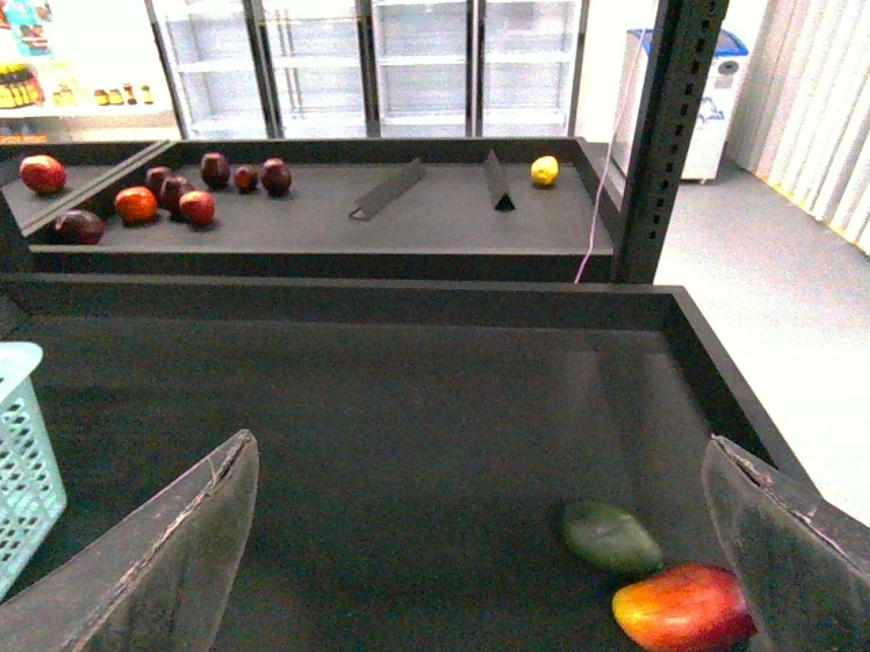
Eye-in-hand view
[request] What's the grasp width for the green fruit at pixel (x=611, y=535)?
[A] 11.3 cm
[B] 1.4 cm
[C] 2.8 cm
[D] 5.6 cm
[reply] D
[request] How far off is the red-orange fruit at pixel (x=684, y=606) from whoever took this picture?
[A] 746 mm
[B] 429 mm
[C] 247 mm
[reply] B
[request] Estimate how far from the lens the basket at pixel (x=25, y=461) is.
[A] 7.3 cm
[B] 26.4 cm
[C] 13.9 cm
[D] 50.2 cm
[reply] D
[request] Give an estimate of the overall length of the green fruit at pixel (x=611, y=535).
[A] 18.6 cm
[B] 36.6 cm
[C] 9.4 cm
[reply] C
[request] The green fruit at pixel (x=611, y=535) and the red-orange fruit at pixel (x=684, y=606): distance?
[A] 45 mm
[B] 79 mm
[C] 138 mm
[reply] B
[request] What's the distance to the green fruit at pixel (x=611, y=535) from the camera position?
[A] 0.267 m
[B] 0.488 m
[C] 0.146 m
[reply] B
